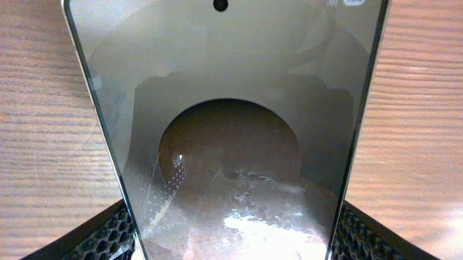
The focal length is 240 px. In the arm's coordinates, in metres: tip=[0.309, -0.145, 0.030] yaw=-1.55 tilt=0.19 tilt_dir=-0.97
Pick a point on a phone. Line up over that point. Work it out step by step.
Phone: pixel (227, 79)
Going straight down, the gripper lands at: (230, 213)
Offset right in the image ≈ -0.004 m
Offset up in the image ≈ 0.055 m
Image right, in the arm's axes = (cos(yaw), sin(yaw)) = (cos(-1.55), sin(-1.55)) = (0.021, -1.000)
Image up, in the arm's axes = (-sin(yaw), cos(yaw)) = (1.000, 0.021)
Move = offset right × image right + offset up × image up = -0.004 × (0.021, -1.000) + 0.055 × (1.000, 0.021) = (0.055, 0.005) m
New position = tip + move = (0.309, -0.145) + (0.055, 0.005) = (0.364, -0.140) m
Length of the move = √(0.055² + 0.005²) = 0.055 m
Lined up already (within 0.02 m)? 0.055 ≥ 0.02, so no
